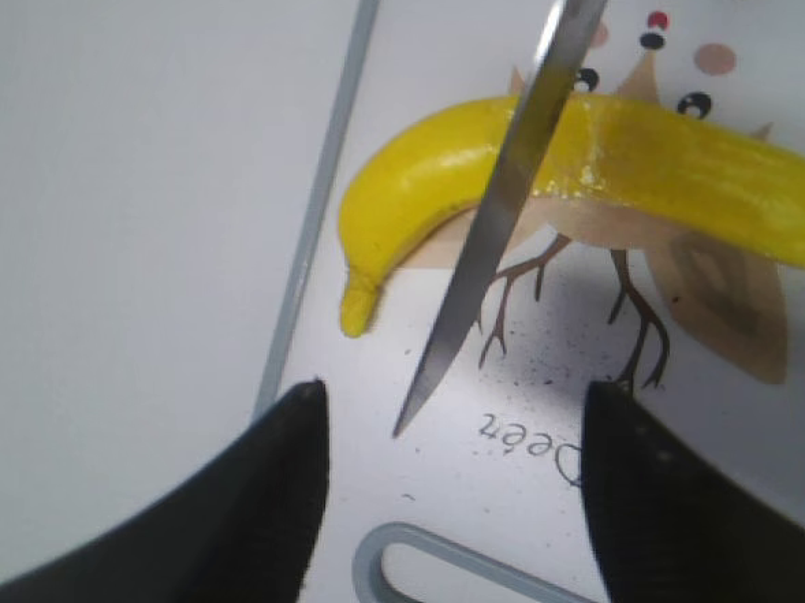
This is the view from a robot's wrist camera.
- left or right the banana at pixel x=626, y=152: Right
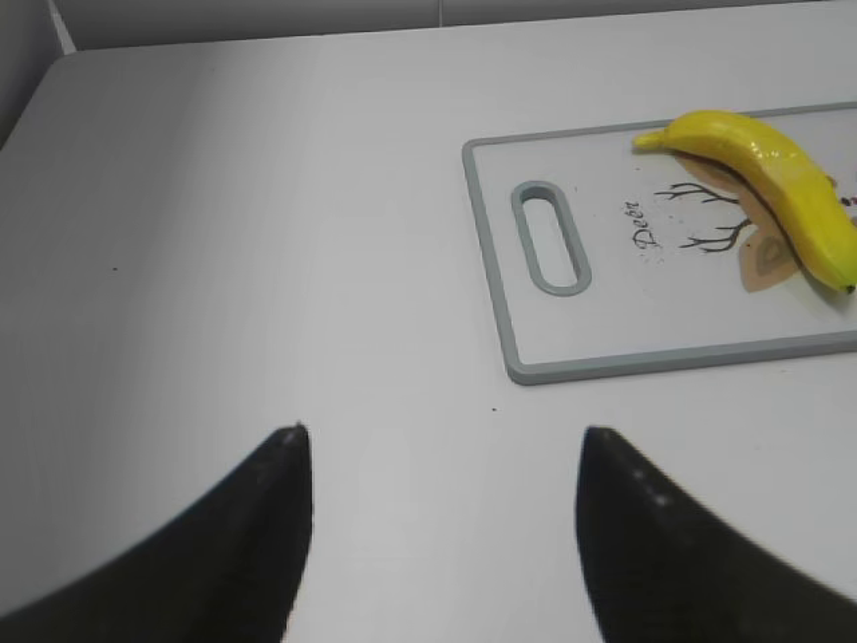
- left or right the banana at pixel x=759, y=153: Right
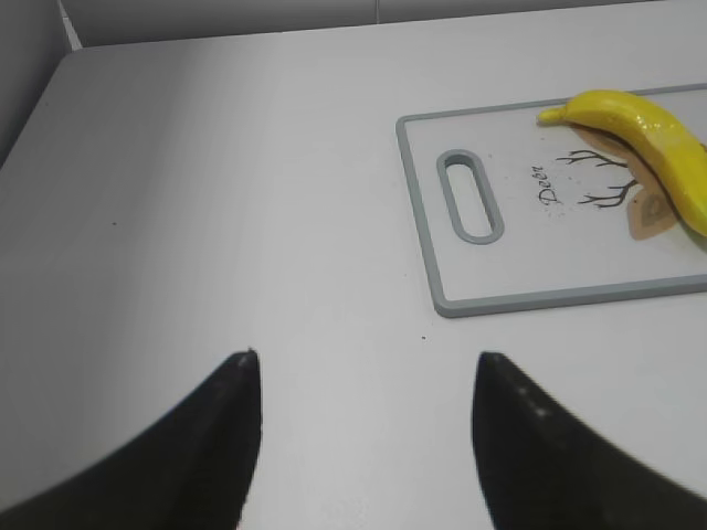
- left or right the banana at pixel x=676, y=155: Right
